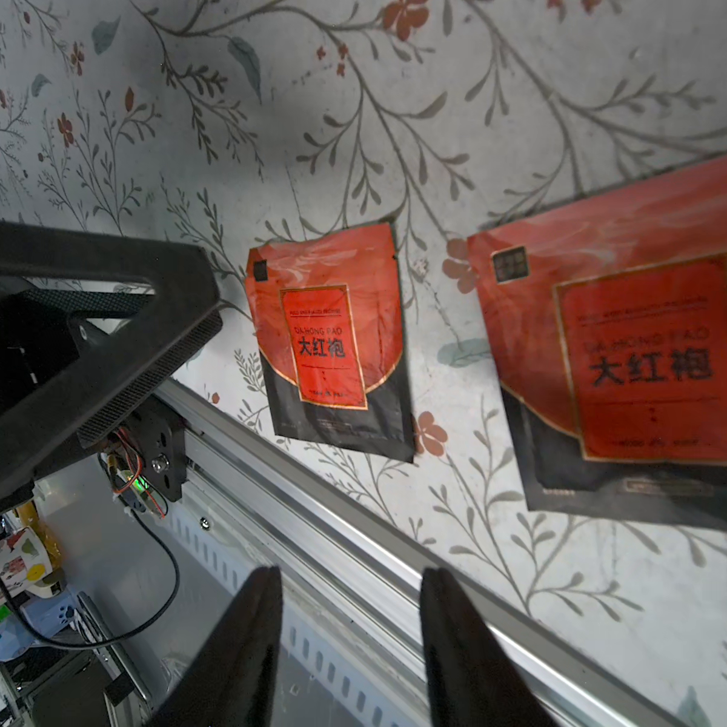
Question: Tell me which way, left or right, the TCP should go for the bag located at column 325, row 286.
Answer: left

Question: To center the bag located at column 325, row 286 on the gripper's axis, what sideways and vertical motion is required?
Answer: left 0.01 m, up 0.04 m

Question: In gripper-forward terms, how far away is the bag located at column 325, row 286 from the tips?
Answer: about 0.10 m

